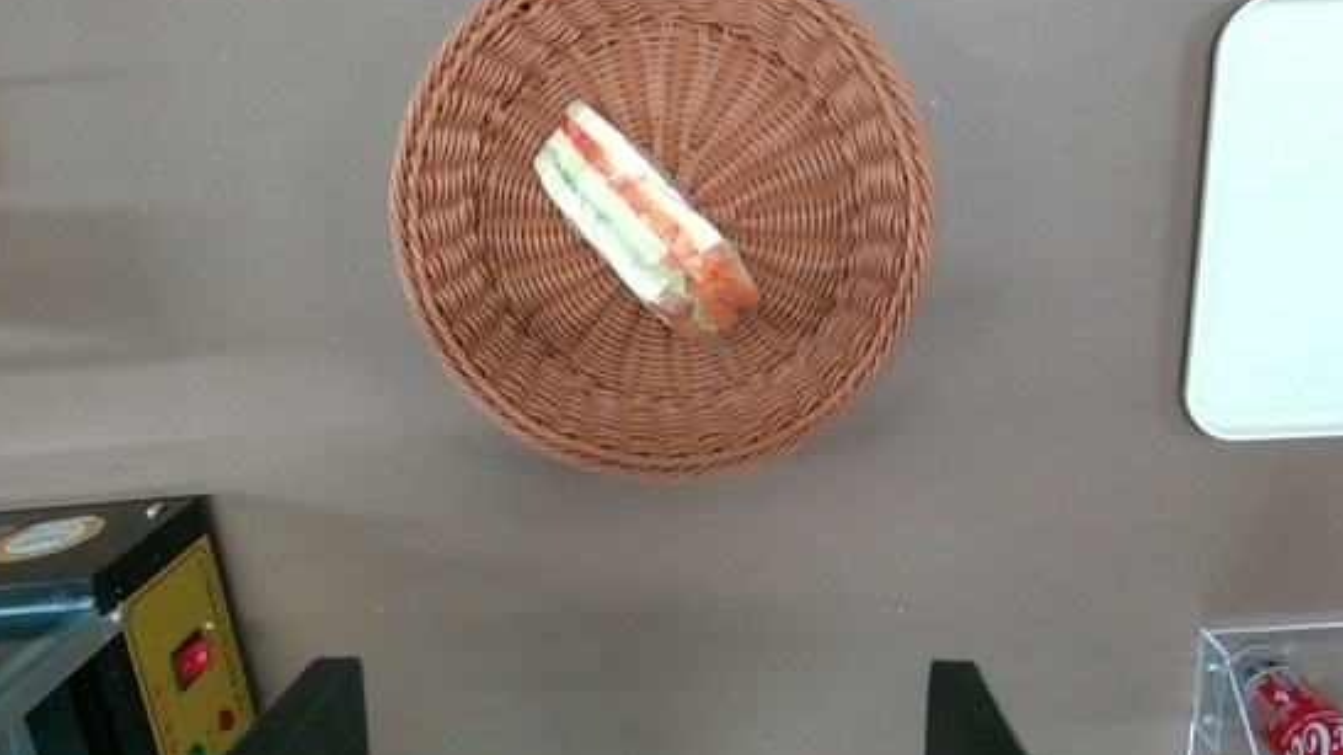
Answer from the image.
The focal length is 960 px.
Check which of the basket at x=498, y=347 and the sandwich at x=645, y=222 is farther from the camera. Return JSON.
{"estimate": "basket"}
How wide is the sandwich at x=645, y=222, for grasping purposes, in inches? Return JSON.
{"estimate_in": 1.9}
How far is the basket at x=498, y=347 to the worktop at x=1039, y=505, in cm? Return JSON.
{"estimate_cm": 35.5}
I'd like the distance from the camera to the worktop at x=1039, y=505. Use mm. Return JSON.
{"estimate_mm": 615}
